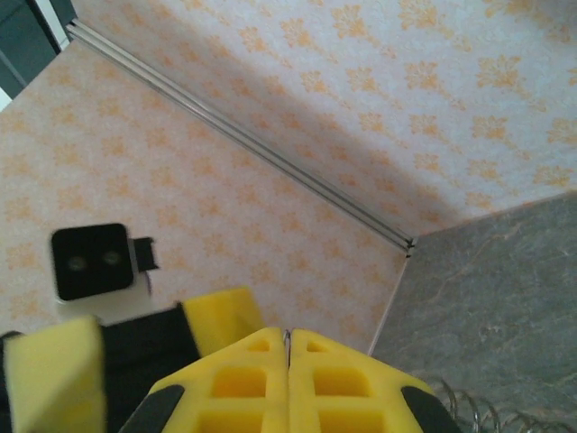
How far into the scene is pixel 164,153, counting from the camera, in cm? The camera sees pixel 164,153 at a depth of 80.7 centimetres.
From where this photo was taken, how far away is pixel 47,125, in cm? Pixel 47,125 has a depth from the camera of 74.9 centimetres.
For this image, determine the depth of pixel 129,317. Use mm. The estimated depth of pixel 129,317 from the camera is 201 millimetres.
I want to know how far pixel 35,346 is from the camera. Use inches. The distance from the camera to pixel 35,346 is 4.6 inches.
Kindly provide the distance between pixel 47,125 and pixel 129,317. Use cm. From pixel 47,125 to pixel 129,317 it is 74.1 centimetres.
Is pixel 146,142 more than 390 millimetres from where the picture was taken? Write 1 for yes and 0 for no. 1
